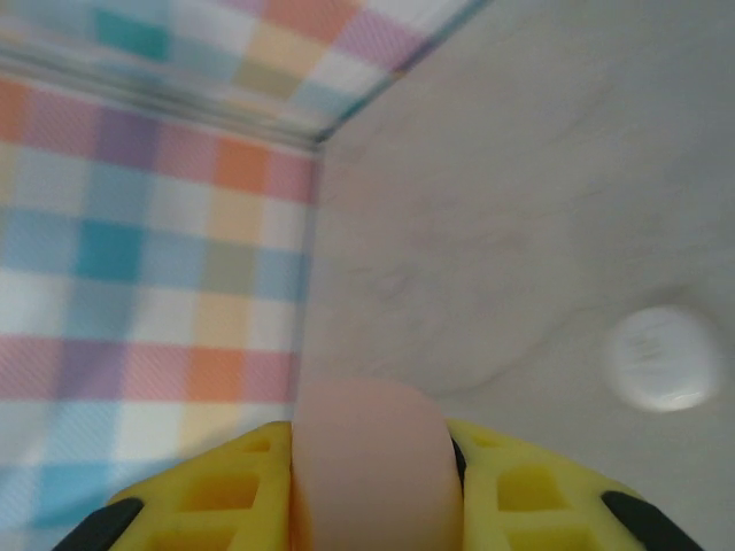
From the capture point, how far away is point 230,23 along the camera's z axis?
530mm

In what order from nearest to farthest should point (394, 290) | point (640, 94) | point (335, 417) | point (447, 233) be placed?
point (335, 417) < point (640, 94) < point (447, 233) < point (394, 290)

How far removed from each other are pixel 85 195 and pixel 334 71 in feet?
1.33

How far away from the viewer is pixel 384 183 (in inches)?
21.14

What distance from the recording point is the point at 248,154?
2.524 feet

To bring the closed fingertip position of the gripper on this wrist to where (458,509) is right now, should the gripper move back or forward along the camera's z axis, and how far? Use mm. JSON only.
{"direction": "back", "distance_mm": 27}

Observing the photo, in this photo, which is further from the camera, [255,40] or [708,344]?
[255,40]

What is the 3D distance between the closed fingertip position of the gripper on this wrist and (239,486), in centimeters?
3.1

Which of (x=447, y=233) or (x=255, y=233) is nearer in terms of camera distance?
(x=447, y=233)

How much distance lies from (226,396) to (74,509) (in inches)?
9.86

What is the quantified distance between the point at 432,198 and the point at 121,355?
52.1 cm

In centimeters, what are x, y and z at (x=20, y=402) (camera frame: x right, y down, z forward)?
(-46.6, 17.1, 60.9)

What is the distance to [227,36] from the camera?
1.828 ft

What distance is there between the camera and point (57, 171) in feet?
2.11

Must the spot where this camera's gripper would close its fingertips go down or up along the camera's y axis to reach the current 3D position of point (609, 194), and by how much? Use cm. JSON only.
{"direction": "up", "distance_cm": 8.5}

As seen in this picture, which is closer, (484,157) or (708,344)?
(708,344)

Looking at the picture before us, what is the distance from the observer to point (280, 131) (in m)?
0.78

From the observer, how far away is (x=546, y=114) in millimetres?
323

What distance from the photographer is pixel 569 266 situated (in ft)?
0.95

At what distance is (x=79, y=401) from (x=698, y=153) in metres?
0.75

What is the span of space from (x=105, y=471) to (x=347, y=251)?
47.6cm

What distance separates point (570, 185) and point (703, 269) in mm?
101

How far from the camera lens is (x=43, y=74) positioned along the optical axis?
2.095ft

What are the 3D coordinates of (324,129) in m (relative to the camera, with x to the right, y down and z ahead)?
(-0.066, -0.258, 0.785)

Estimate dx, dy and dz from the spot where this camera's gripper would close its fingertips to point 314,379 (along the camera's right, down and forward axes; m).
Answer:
(-0.071, 0.112, 0.558)

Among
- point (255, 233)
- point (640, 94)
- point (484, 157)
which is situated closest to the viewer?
point (640, 94)

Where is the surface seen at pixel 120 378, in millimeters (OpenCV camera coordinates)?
(-359, 150, 665)
